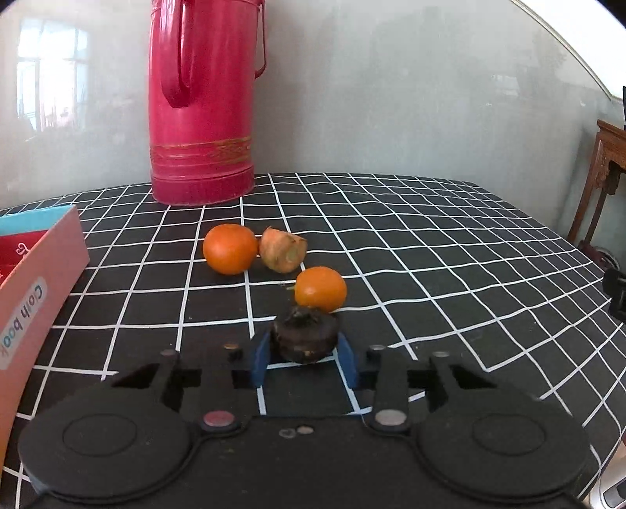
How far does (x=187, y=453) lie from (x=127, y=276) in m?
0.205

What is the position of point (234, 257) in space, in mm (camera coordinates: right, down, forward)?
(-51, -6, 205)

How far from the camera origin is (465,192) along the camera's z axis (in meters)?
0.492

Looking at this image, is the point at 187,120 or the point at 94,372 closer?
the point at 94,372

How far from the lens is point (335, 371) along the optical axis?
152 mm

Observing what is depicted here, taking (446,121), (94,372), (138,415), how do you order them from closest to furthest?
(138,415) < (94,372) < (446,121)

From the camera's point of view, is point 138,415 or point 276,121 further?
point 276,121

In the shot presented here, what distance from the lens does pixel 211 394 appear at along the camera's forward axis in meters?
0.069

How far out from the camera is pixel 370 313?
0.643 feet

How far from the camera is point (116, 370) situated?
0.441ft

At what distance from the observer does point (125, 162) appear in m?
0.400

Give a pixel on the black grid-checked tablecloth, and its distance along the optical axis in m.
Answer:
(430, 251), 0.280 m

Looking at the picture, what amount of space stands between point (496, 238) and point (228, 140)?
36.4cm

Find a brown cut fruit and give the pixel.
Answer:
[283,249]

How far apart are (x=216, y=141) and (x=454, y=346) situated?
0.316 m

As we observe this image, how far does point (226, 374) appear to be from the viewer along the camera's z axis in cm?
8.0

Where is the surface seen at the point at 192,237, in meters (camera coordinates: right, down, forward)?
(-0.111, -0.028, 0.269)

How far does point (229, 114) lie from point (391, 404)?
1.110 feet

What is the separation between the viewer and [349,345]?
114 mm
